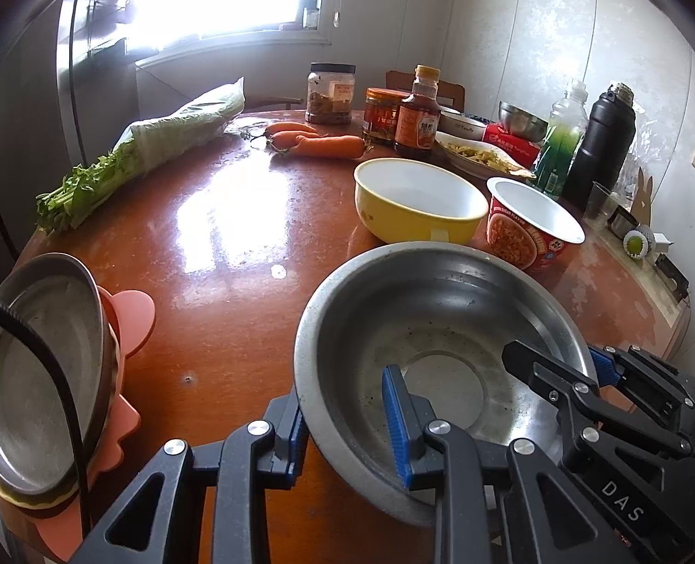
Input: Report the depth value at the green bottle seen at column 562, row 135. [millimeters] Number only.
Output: 313
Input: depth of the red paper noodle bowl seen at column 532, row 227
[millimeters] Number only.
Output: 192
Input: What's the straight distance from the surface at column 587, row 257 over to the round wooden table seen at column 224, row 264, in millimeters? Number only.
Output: 416
